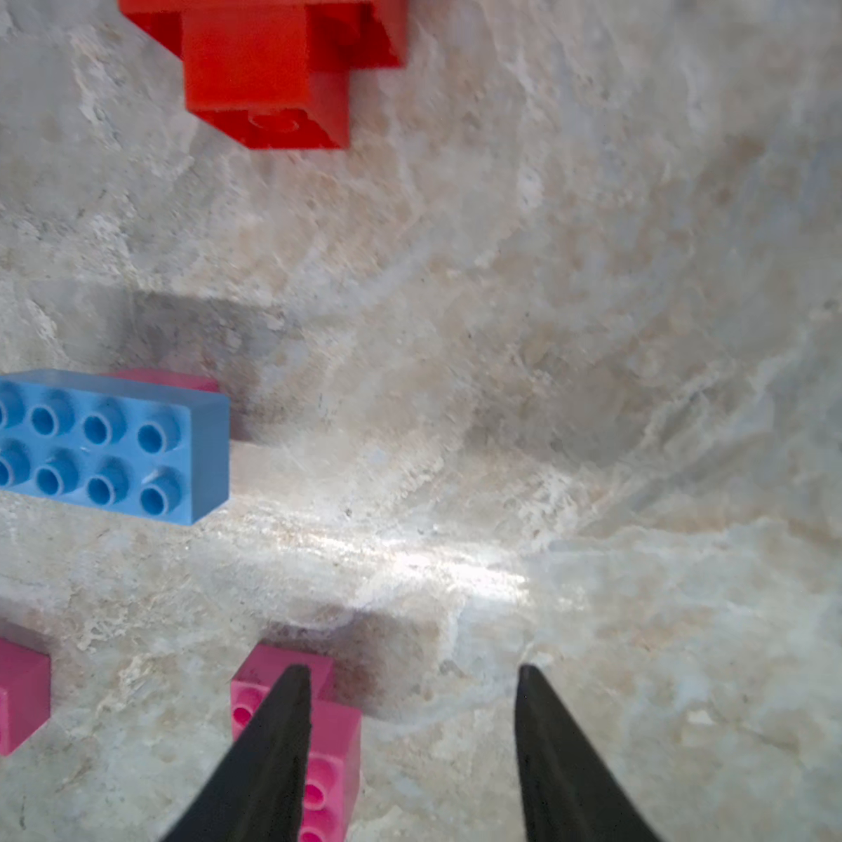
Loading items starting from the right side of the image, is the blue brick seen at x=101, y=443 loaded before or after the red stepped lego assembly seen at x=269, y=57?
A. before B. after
B

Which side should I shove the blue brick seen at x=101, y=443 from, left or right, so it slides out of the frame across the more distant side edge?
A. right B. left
B

